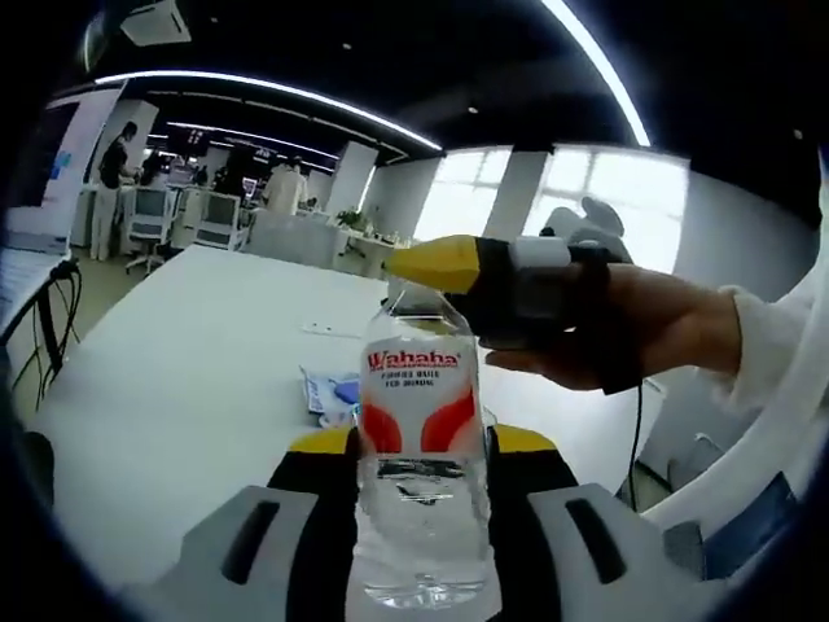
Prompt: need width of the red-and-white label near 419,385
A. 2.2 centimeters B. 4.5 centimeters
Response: B. 4.5 centimeters

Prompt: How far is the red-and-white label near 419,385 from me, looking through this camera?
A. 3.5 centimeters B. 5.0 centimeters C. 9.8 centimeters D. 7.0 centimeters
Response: C. 9.8 centimeters

